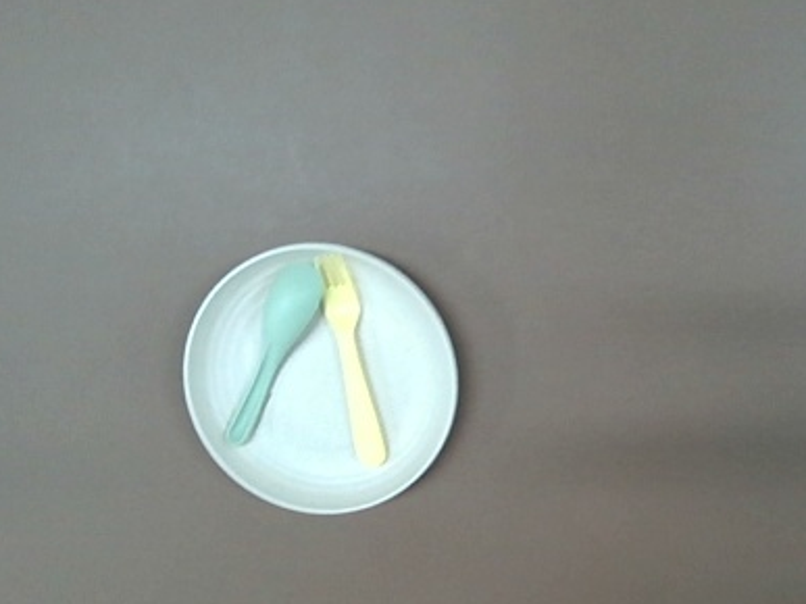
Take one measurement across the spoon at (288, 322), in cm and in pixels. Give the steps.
True size ≈ 13.8 cm
Edge pixels: (258, 427), (309, 253)
Size in the image = sqrt((309 - 258)^2 + (427 - 253)^2) = 181 px
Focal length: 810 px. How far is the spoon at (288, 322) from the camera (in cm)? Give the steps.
Depth = focal length * true size / size in the image = 810 * 13.8 / 181 = 61.8 cm
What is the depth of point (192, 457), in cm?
62.8
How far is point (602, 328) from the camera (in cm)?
59.5
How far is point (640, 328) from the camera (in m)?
0.594
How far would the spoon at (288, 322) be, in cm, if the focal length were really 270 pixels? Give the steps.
Depth = focal length * true size / size in the image = 270 * 13.8 / 181 = 20.6 cm
